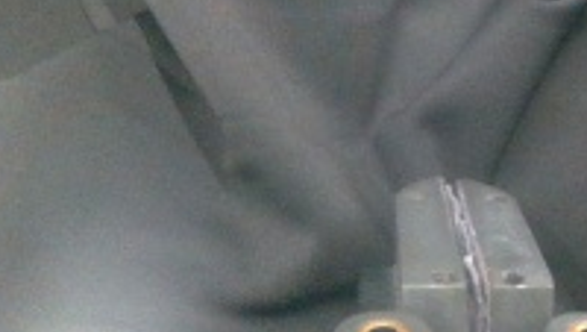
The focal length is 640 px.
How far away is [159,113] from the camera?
0.448 feet

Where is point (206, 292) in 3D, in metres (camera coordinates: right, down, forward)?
(-0.015, 0.022, 0.116)

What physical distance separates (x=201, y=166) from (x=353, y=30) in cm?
4.4

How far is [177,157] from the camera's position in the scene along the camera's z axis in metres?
0.133

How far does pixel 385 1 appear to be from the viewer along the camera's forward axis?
14.0 cm

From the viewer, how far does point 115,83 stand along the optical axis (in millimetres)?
140

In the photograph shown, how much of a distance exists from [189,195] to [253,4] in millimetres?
43

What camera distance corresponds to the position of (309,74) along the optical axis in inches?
5.42

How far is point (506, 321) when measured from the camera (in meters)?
0.075

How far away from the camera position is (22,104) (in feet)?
0.445

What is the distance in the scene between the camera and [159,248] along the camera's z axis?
0.408 feet

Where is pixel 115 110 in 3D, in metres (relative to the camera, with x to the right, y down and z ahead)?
(-0.035, -0.011, 0.138)

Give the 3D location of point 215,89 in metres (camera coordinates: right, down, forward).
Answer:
(-0.014, -0.015, 0.128)

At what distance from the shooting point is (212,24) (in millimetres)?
136
